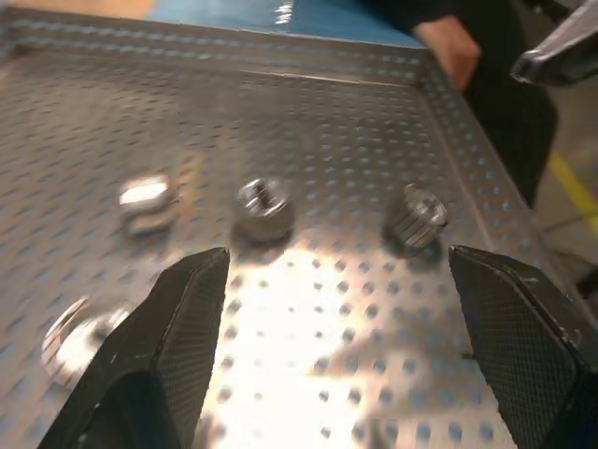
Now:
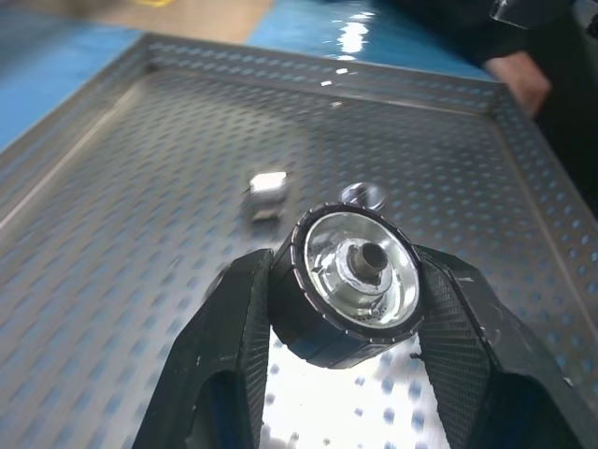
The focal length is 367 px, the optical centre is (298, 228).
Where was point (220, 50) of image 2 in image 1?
[103, 25]
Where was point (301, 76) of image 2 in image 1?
[206, 52]
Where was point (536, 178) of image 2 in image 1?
[465, 153]
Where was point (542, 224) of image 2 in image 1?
[473, 206]
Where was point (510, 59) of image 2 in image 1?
[439, 23]
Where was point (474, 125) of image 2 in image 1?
[401, 98]
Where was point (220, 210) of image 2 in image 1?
[95, 225]
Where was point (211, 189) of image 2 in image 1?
[85, 199]
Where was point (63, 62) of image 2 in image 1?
out of view
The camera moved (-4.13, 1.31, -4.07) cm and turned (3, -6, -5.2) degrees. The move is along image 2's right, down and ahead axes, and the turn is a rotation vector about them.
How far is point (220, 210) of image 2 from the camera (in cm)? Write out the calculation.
In image 1: (95, 225)
Lens distortion: small
Corrected for the turn = (95, 225) rotated by (-3, 6, 5.2) degrees = (143, 228)
Shift in x = 143 − 220 = -77 px
Pixels from centre = 143 − 298 = -155 px
Depth = (focal length × move right − pixels from centre × move ahead) / shift = (367 × (-4.13) − (-155) × (-4.07)) / (-77) = (-1515.71 − 630.85) / (-77) = -2146.56 / (-77) = 27.9 cm
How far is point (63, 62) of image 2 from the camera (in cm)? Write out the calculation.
In image 1: out of view, so can't triangulate
Estimated depth ≈ 40.7 cm
